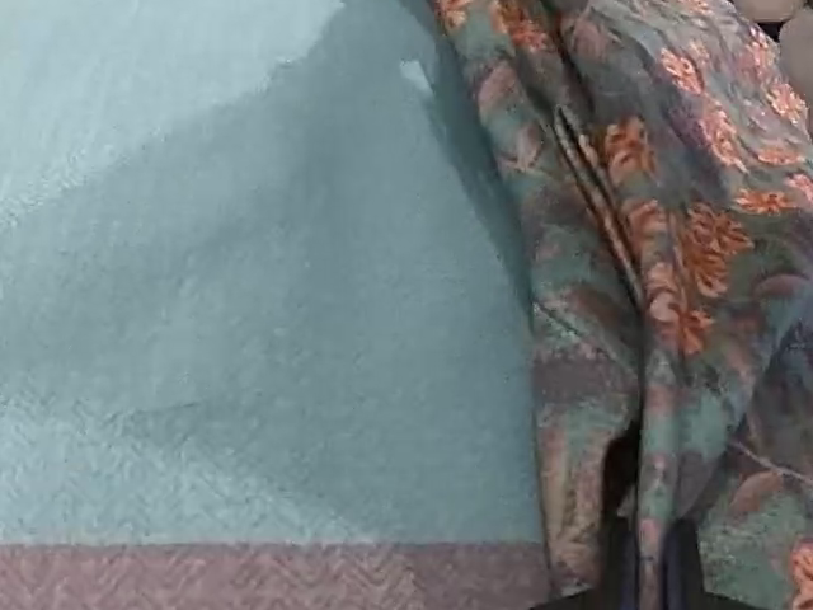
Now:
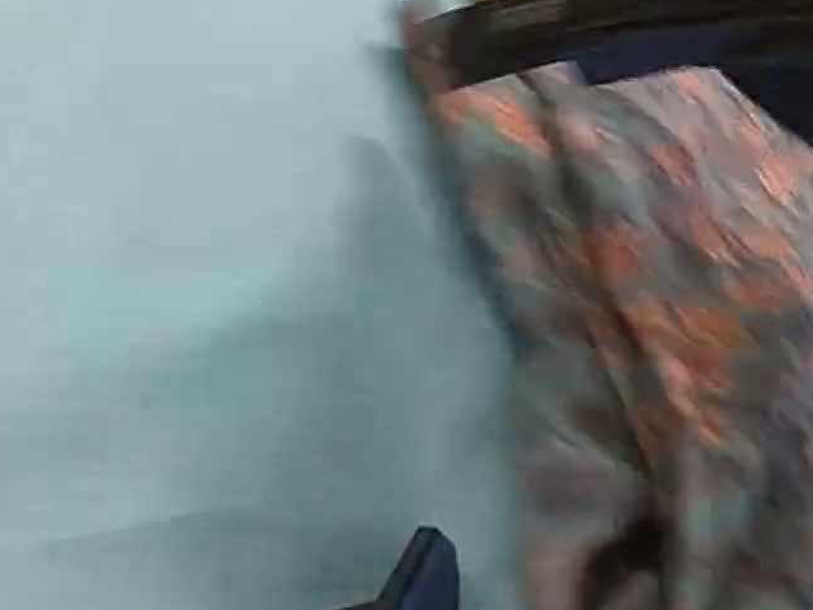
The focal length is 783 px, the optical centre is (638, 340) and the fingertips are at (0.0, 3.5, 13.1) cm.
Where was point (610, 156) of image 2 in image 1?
[618, 57]
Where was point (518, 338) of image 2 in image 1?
[526, 228]
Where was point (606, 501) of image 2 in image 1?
[614, 393]
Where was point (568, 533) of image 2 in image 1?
[578, 425]
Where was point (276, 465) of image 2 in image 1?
[280, 354]
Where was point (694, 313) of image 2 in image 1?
[701, 215]
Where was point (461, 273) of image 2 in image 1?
[467, 167]
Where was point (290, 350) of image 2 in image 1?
[289, 245]
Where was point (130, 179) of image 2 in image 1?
[126, 90]
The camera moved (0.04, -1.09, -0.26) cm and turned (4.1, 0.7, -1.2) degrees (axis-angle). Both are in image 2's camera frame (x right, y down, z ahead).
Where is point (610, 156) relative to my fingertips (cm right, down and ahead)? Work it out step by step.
Match in image 1: (618, 57)
Lens distortion: too large to triangulate
Estimated depth ≈ 19.6 cm
Right of the camera = (x − centre x) × depth ÷ focal length = (610 − 638) × 19.6 ÷ 783 = -0.7 cm
Down from the camera = (y − centre y) × depth ÷ focal length = (156 − 340) × 19.6 ÷ 783 = -4.6 cm
Offset = (right, down, depth) − fingertips = (-0.7, -4.6, 19.6) − (0.0, 3.5, 13.1) = (-0.7, -8.1, 6.5) cm
Between the fingers? no
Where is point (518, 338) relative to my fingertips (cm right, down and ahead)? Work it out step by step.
Match in image 1: (526, 228)
Lens distortion: small
Corrected for the turn = (526, 228) rotated by (-4.1, -0.7, 1.2) degrees = (519, 282)
Parallax in y = 282 − 338 = -56 px
Pixels from centre = 282 − 340 = -58 px
Depth = (focal length × move down − pixels from centre × move ahead) ÷ parallax = (783 × (-1.09) − (-58) × (-0.26)) ÷ (-56) = (-853.47 − 15.08) ÷ (-56) = -868.55 ÷ (-56) = 15.5 cm
Right of the camera = (x − centre x) × depth ÷ focal length = (518 − 638) × 15.5 ÷ 783 = -2.4 cm
Down from the camera = (y − centre y) × depth ÷ focal length = (338 − 340) × 15.5 ÷ 783 = 0.0 cm
Offset = (right, down, depth) − fingertips = (-2.4, 0.0, 15.5) − (0.0, 3.5, 13.1) = (-2.4, -3.5, 2.4) cm
Between the fingers? no
